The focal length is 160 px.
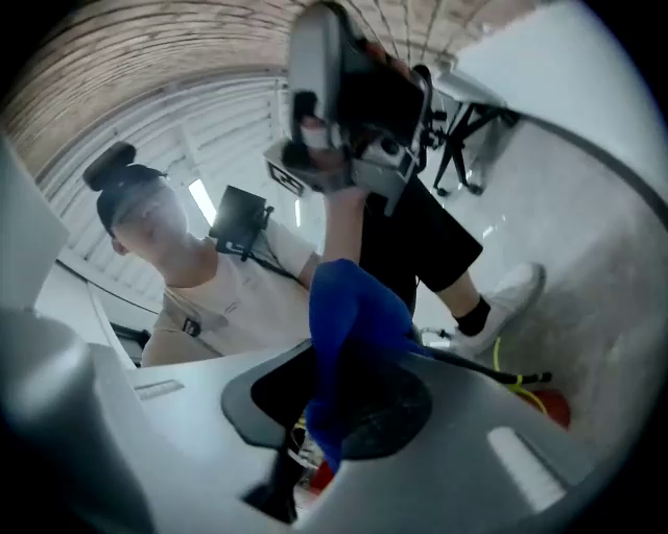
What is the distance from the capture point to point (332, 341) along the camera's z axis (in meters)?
0.09

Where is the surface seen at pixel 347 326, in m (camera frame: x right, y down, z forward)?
(0.010, 0.039, 0.092)

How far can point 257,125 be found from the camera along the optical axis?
206.8cm

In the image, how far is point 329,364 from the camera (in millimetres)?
87

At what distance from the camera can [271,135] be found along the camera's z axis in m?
2.46

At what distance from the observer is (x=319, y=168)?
123 millimetres

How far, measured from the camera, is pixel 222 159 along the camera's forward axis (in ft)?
6.08

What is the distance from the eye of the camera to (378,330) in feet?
0.33

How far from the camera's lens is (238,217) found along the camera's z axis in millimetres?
299

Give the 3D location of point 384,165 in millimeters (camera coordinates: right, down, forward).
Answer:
(43, -78, 111)

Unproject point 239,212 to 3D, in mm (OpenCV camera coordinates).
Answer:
(-193, -108, 299)

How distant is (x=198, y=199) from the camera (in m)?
1.66
